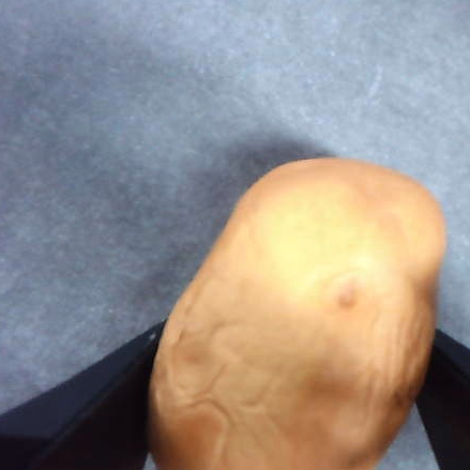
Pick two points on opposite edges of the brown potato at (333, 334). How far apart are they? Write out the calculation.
Physical span ≈ 5.5 cm
Edges: (170, 314), (430, 347)
Span in the image = √((430 − 170)² + (347 − 314)²) = 262 px
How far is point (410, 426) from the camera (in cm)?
14.5
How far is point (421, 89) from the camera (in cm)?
15.3
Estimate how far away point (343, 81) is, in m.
0.155
